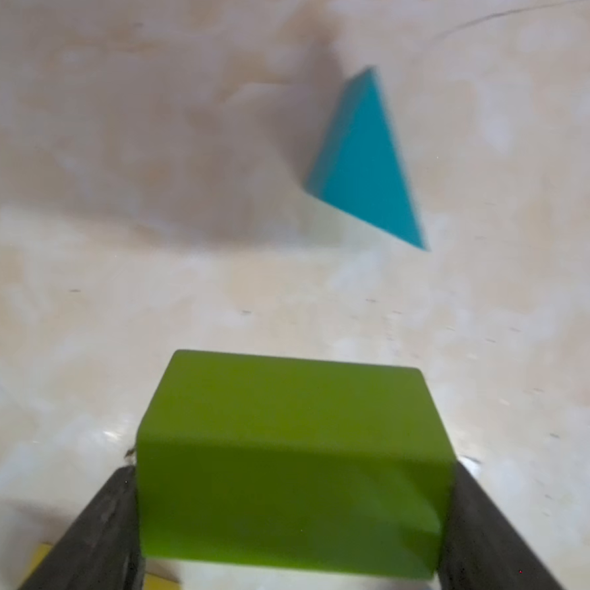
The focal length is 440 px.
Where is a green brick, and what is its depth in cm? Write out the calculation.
Pixel: (299, 458)
Edges: (137, 450), (452, 476)
Apparent size = sqrt((452 - 137)^2 + (476 - 450)^2) = 316 px
Actual size: about 5.9 cm
Depth = focal length * actual size / apparent size = 440 * 5.9 / 316 = 8.2 cm
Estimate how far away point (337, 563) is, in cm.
8.7
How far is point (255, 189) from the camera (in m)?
0.159
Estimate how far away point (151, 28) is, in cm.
14.7
